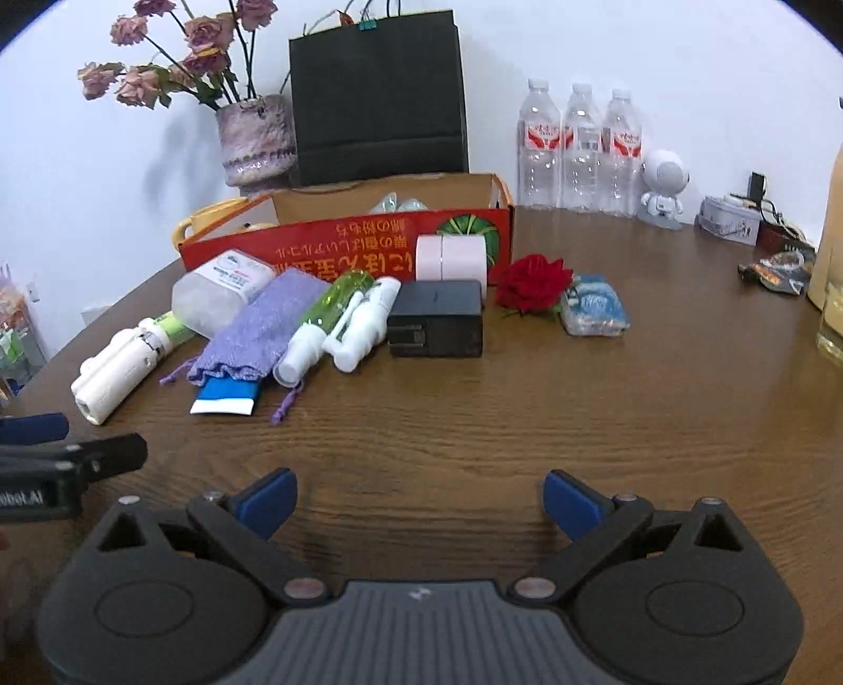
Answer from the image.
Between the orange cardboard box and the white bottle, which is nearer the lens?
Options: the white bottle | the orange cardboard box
the white bottle
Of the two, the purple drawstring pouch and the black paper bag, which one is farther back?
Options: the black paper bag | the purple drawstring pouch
the black paper bag
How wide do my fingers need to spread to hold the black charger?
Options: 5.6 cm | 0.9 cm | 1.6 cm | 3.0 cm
5.6 cm
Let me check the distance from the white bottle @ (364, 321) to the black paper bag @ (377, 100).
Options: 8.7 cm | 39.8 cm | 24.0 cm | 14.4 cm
39.8 cm
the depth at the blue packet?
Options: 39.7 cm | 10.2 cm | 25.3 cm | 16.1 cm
25.3 cm
